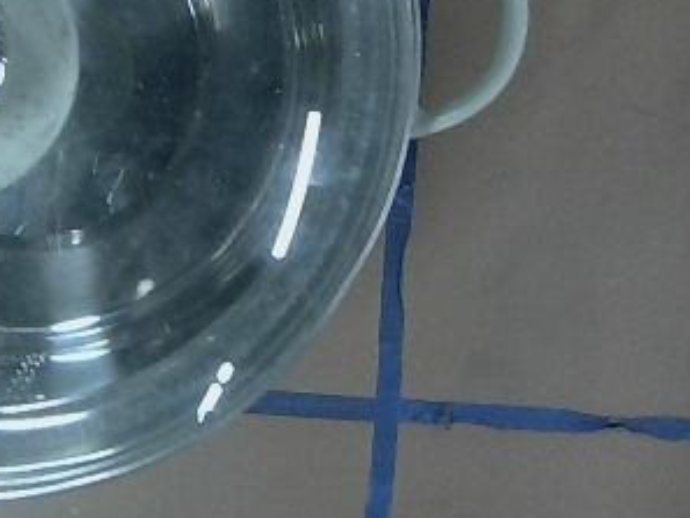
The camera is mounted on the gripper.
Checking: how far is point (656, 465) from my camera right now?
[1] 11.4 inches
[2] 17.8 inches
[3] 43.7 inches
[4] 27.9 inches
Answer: 2
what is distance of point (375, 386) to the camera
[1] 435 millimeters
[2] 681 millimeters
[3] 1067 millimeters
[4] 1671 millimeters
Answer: 1
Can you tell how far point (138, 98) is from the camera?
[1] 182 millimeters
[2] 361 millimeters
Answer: 2
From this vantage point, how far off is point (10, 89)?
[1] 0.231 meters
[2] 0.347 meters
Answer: 1
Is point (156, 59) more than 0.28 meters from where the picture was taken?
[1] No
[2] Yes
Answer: 2
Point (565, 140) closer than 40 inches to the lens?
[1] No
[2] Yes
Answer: 2
